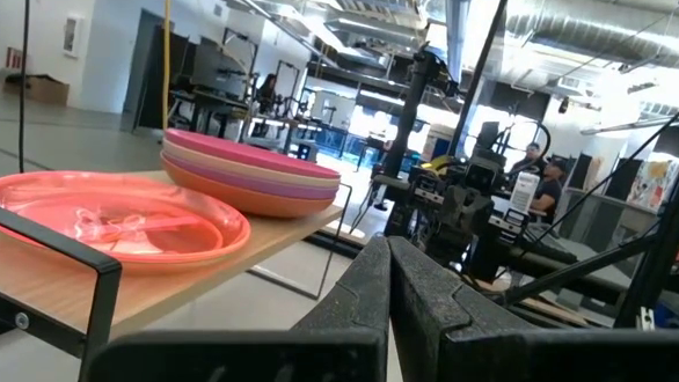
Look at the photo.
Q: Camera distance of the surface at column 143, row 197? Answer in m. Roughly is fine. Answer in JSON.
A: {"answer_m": 0.31}
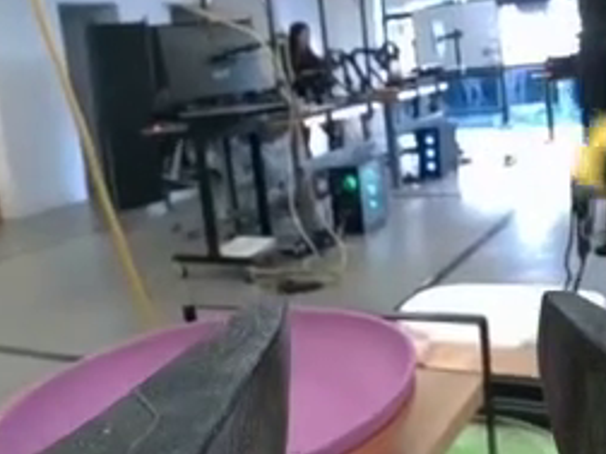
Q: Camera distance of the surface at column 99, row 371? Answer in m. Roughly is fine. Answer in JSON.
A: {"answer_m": 0.40}
